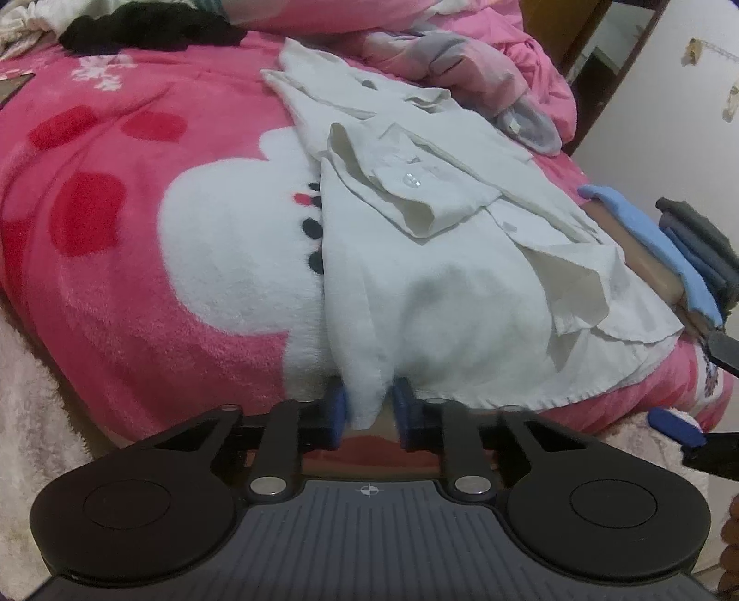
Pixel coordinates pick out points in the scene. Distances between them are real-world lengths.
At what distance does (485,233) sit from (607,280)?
0.09 metres

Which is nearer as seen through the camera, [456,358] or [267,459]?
[267,459]

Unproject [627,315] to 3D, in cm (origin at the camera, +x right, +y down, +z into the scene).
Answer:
(21.4, 0.9, 23.0)

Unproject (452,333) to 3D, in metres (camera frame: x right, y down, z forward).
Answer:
(0.038, 0.013, 0.157)

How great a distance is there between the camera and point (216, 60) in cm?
29.9

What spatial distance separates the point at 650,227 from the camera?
0.38m

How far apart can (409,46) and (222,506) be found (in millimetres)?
736

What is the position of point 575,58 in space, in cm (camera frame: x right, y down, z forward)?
(164.4, -195.5, 187.8)

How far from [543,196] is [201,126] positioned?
13.30 inches

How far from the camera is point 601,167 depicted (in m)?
1.59

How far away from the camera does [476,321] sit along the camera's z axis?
16.4 centimetres

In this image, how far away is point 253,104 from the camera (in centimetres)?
22.7

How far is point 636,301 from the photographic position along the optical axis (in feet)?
0.80

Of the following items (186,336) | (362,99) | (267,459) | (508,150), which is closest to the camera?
(267,459)

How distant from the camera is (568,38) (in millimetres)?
1744

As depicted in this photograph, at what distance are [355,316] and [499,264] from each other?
100 millimetres

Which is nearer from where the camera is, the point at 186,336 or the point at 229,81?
the point at 186,336

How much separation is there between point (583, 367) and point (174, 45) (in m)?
0.54

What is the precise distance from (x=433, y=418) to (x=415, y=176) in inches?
6.12

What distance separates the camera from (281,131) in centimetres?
21.0

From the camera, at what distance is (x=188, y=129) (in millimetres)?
172

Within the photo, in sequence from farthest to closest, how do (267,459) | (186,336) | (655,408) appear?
(655,408) → (186,336) → (267,459)
